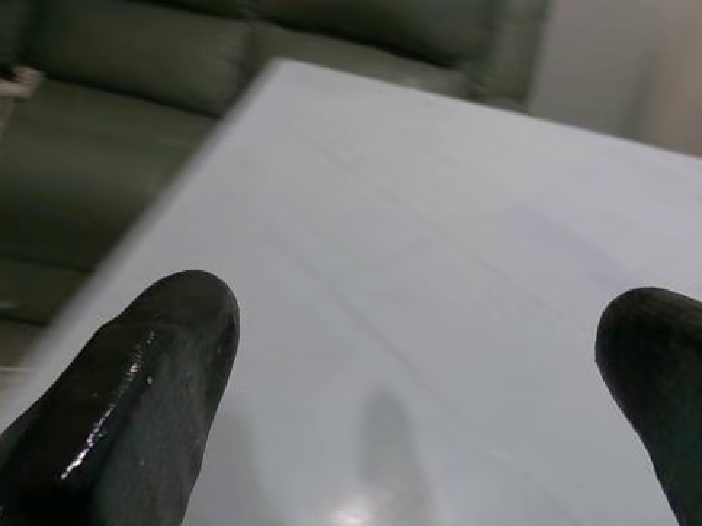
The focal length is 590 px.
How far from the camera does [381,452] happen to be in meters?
0.218

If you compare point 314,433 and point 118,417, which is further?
point 314,433

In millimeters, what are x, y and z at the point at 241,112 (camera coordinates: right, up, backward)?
(-96, 134, -532)

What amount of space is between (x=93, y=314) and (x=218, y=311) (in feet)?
0.586

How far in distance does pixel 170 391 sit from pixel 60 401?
0.042ft

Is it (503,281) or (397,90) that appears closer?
(503,281)

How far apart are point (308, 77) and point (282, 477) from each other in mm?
586

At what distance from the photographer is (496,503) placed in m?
0.208

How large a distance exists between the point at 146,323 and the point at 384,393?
0.179 m

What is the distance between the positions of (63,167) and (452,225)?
0.774 meters

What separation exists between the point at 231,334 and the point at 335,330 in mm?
178

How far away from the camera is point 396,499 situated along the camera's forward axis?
0.202m

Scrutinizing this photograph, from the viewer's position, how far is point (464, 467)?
22.0cm

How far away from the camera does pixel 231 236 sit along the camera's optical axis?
1.085 ft

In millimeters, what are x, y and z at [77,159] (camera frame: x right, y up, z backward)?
(-439, 168, -975)

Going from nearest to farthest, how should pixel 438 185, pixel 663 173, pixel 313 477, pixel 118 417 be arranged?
1. pixel 118 417
2. pixel 313 477
3. pixel 438 185
4. pixel 663 173

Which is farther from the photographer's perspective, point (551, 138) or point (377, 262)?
point (551, 138)

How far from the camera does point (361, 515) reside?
0.633 feet

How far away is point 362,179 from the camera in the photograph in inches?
17.75

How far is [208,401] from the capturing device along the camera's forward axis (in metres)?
0.090

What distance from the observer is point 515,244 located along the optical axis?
0.404m

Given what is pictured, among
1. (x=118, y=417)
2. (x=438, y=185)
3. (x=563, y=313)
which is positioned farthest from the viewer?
(x=438, y=185)

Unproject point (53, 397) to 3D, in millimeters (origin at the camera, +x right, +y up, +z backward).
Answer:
(-32, -15, -66)
